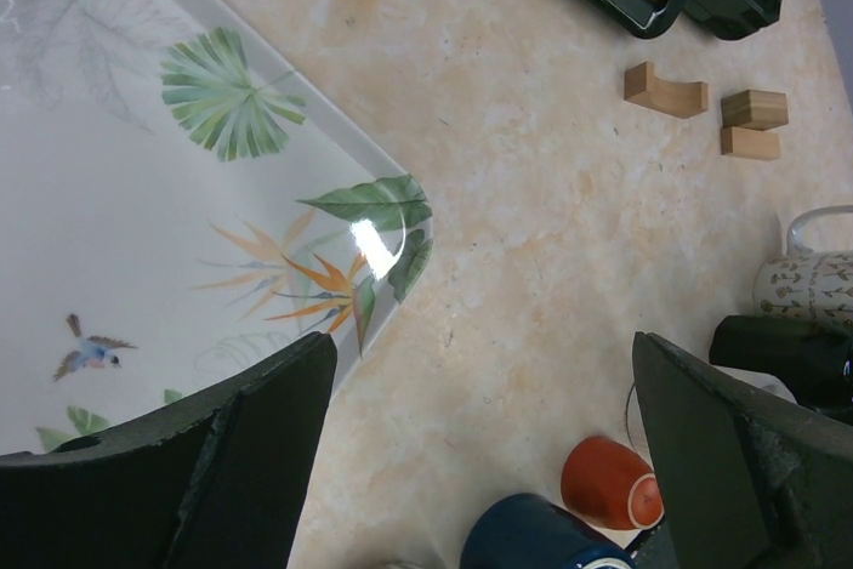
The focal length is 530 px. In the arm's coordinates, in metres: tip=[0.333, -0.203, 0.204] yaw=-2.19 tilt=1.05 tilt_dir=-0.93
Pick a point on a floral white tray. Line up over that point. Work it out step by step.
Floral white tray: at (103, 231)
Where the gripper would land: (333, 340)
Gap right in the picture ≈ -0.115 m
Gap up in the picture ≈ 0.053 m
Picture right, in the arm's axes = (cos(yaw), sin(yaw)) = (cos(-2.19), sin(-2.19)) = (-0.580, -0.814)
Picture up, in the arm's axes = (-sin(yaw), cos(yaw)) = (0.814, -0.580)
Move = gap right × picture right + gap up × picture up = -0.115 × (-0.580, -0.814) + 0.053 × (0.814, -0.580) = (0.110, 0.063) m
New position = tip + move = (0.333, -0.203) + (0.110, 0.063) = (0.443, -0.140) m
Length of the move = √(0.110² + 0.063²) = 0.127 m
Lined up before moving (within 0.02 m)? 0.127 ≥ 0.02, so no
